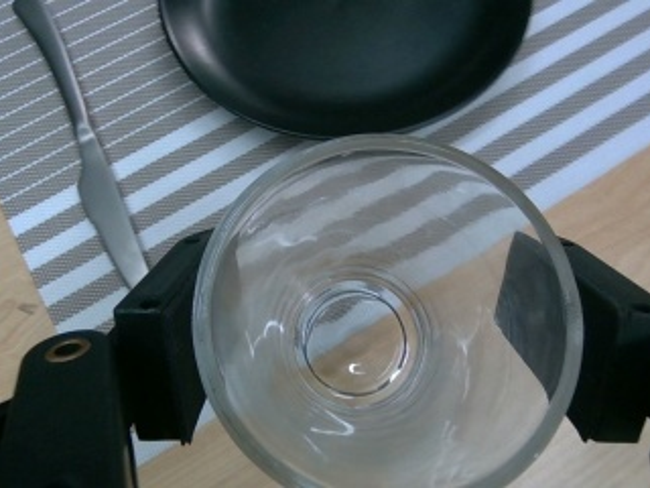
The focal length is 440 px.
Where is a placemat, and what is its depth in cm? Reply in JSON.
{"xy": [626, 66], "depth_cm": 25.9}
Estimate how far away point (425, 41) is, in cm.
25.5
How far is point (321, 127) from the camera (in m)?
0.230
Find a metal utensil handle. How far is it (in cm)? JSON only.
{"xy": [41, 31], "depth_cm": 26.4}
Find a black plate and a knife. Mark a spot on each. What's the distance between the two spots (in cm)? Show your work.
Black plate: pixel (326, 68), depth ≈ 25.1 cm
Knife: pixel (102, 200), depth ≈ 23.9 cm
Difference in the image plane ≈ 14.3 cm
Depth difference = 25.1 - 23.9 = 1.2 cm
Straight-line distance = √(difference in the image plane² + depth difference²) = √(14.3² + 1.2²) = 14.4 cm
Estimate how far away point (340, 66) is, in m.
0.251
